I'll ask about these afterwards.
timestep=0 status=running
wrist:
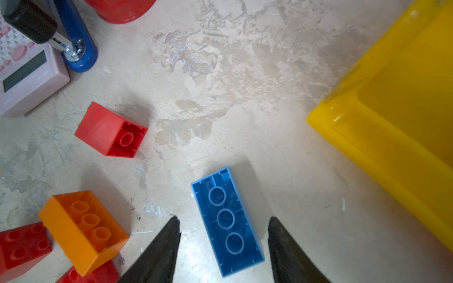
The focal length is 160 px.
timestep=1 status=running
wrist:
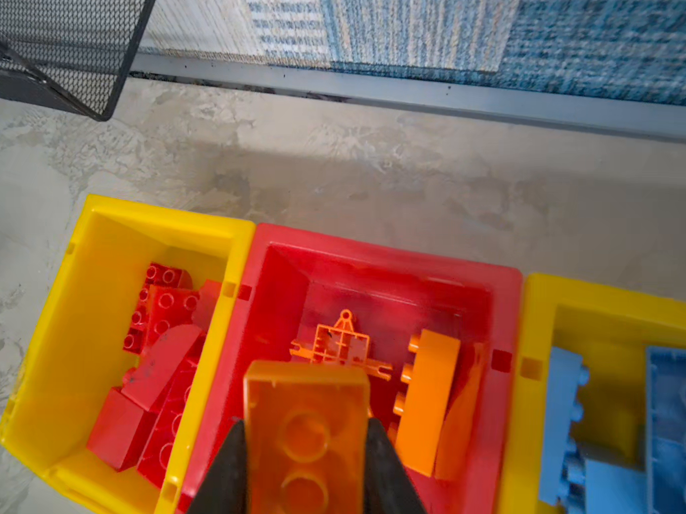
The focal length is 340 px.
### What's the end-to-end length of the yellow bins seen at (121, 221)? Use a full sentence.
Judging from the image, the yellow bins seen at (121, 221) is about 7.2 inches long.

